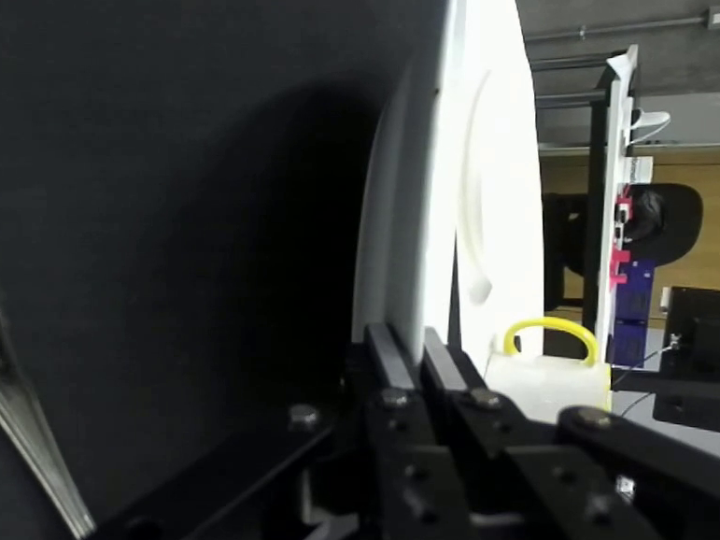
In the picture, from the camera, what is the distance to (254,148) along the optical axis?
0.212 metres

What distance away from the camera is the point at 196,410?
0.192 m

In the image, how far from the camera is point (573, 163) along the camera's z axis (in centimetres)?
376.5

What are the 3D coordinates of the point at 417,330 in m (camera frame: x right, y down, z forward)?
(0.014, 0.015, 0.165)

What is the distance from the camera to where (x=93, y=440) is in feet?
0.502

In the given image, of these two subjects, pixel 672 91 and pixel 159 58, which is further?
pixel 672 91

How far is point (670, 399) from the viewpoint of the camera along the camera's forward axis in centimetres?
255.7

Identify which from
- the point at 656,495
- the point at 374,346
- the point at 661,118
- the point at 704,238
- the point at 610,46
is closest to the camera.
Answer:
the point at 656,495

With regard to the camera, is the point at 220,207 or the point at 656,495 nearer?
the point at 656,495

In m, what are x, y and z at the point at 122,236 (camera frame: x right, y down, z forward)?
(-0.061, -0.009, 0.159)

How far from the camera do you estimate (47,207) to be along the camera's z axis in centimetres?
13.7

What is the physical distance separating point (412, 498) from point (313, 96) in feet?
0.620

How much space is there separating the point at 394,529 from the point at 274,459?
0.030m

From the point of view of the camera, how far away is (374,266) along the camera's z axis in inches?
7.38

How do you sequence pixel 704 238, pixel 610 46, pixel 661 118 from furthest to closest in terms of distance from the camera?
pixel 704 238
pixel 610 46
pixel 661 118

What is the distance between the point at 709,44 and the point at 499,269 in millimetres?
2924

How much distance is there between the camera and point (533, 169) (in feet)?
2.325

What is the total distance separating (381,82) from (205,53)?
0.451ft

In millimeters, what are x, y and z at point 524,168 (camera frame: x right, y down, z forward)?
(160, -100, 662)

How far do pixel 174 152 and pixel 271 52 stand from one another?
0.208 feet

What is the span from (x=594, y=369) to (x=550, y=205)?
2658 millimetres

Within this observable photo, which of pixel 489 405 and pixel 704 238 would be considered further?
pixel 704 238

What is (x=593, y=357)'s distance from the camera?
1.856 feet
